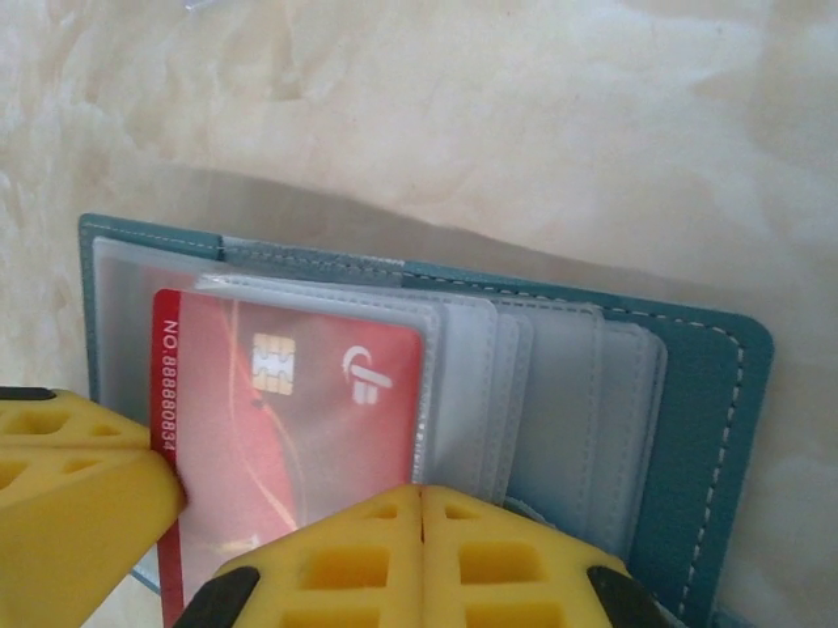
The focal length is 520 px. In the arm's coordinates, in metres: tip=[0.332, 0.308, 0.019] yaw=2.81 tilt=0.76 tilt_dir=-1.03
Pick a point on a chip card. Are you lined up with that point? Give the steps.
Chip card: at (308, 407)
Where the gripper would land if it went straight down: (452, 498)
Offset right in the picture ~ -0.018 m
Offset up in the picture ~ 0.019 m
Picture right, in the arm's axes = (cos(yaw), sin(yaw)) = (cos(2.81), sin(2.81)) = (-0.946, 0.326)
Picture up, in the arm's axes = (-sin(yaw), cos(yaw)) = (-0.326, -0.946)
Move = offset right * picture right + offset up * picture up = -0.018 * (-0.946, 0.326) + 0.019 * (-0.326, -0.946) = (0.011, -0.024) m
Target = tip + move = (0.332, 0.308) + (0.011, -0.024) = (0.343, 0.284) m
Length of the move = sqrt(0.011**2 + (-0.024)**2) = 0.026 m
Lined up (within 0.02 m)? 0.026 >= 0.02, so no
